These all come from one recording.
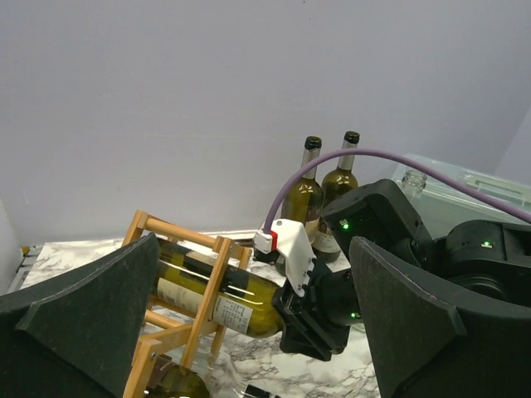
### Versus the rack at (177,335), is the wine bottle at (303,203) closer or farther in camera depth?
farther

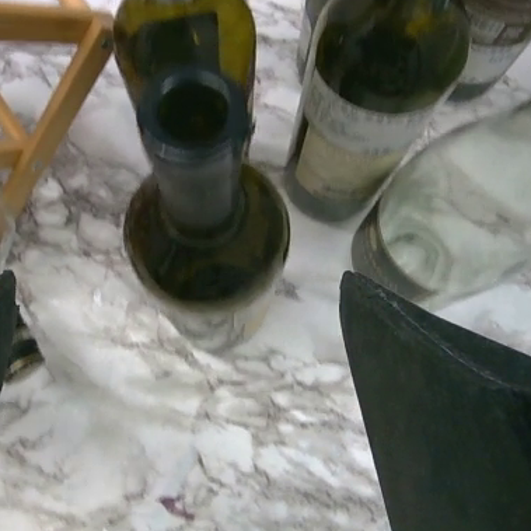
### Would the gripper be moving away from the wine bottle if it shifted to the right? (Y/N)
N

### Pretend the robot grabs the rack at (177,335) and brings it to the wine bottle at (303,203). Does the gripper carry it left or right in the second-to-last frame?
right

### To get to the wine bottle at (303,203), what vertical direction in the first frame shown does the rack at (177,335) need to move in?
up

